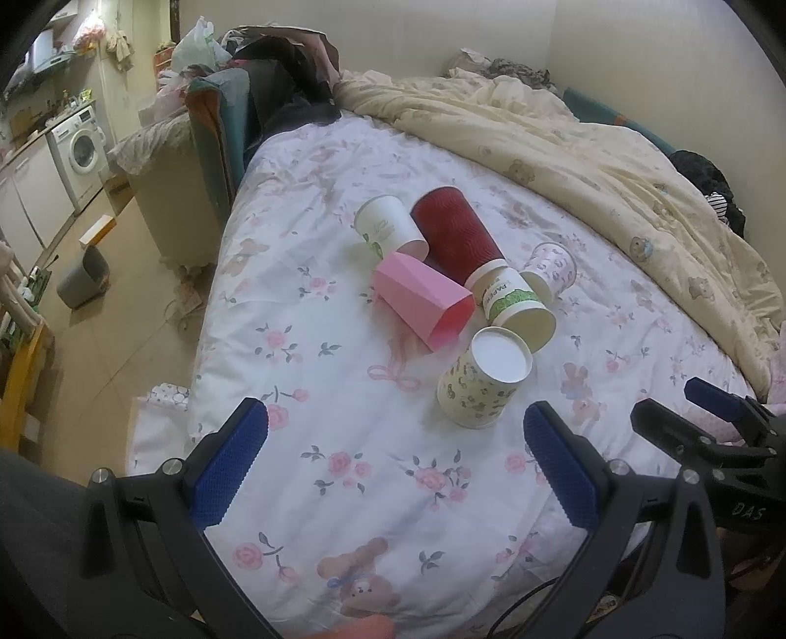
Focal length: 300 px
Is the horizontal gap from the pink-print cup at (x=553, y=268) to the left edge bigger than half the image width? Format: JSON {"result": "yes"}
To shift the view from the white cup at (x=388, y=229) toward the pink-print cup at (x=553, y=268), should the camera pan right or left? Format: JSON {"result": "right"}
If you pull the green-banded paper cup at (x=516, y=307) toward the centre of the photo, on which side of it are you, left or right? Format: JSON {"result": "left"}
